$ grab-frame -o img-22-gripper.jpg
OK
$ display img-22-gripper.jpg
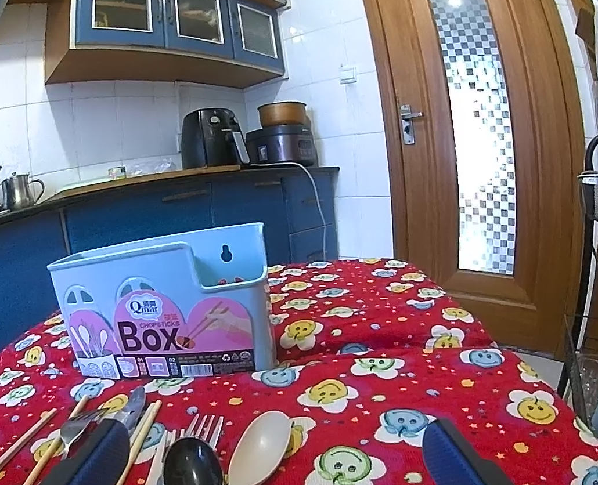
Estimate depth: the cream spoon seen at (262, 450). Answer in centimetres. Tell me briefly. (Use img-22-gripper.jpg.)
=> The cream spoon seen at (262, 450) sits about 15.8 centimeters away.
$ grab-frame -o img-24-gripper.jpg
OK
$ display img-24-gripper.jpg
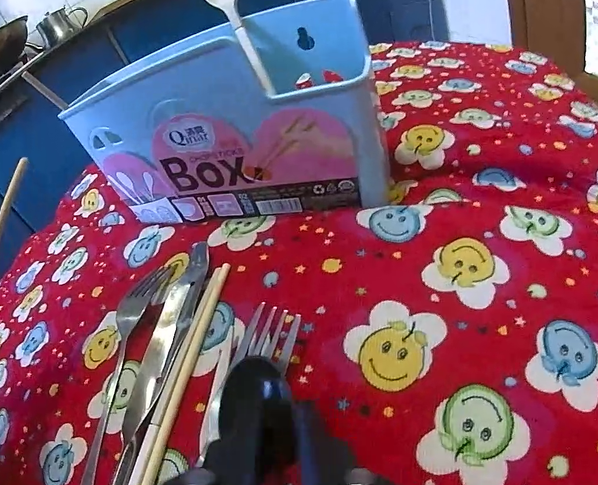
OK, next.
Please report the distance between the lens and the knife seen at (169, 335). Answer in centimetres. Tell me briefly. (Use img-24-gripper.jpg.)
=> Estimated at 16.1 centimeters.
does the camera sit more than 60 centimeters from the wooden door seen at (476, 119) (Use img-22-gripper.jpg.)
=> Yes
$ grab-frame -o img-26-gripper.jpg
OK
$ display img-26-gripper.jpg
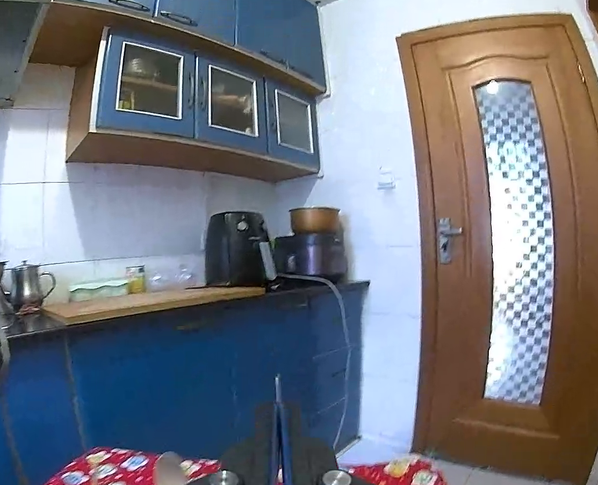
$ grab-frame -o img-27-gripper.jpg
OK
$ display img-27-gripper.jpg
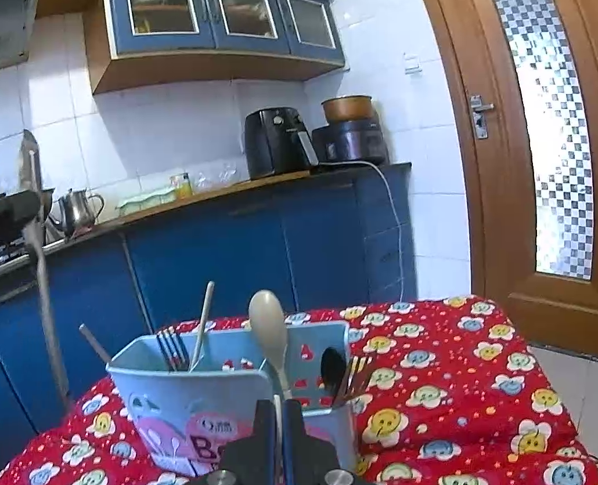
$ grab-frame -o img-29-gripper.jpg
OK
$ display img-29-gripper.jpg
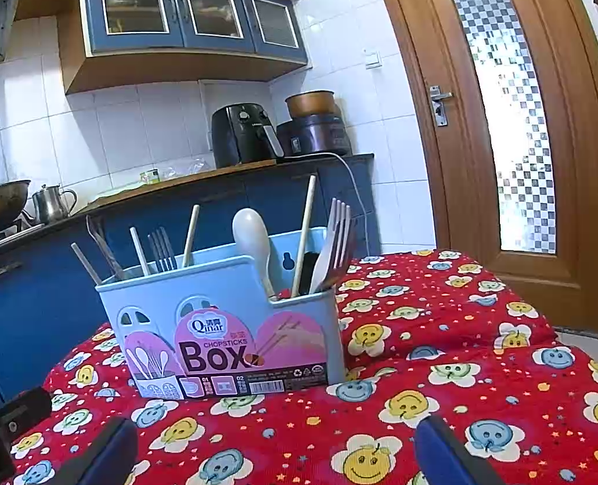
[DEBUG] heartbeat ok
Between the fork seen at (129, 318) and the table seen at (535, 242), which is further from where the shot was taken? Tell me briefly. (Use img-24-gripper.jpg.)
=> The fork is deeper.
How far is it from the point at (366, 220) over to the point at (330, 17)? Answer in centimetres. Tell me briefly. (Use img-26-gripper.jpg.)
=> Estimated: 118.5 centimeters.
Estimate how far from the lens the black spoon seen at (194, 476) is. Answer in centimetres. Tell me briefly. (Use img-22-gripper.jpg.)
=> I'd say 13.0 centimeters.
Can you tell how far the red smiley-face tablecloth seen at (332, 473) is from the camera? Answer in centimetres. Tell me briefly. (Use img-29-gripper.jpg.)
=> Approximately 15.9 centimeters.
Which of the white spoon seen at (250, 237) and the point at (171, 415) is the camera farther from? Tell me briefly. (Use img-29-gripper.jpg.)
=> Farther: the white spoon seen at (250, 237)
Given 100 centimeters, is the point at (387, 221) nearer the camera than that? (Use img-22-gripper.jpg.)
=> No
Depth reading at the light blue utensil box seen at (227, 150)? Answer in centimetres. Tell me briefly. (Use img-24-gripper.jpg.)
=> That's 18.3 centimeters.
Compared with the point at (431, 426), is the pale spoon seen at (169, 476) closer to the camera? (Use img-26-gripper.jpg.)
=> Yes
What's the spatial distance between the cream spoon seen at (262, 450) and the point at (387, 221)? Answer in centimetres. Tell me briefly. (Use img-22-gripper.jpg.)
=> That's roughly 151.7 centimeters.
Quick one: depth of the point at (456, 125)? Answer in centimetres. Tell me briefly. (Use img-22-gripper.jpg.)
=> Approximately 134.1 centimeters.
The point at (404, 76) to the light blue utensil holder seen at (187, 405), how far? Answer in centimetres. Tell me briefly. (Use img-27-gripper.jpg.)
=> Around 159.5 centimeters, point to point.
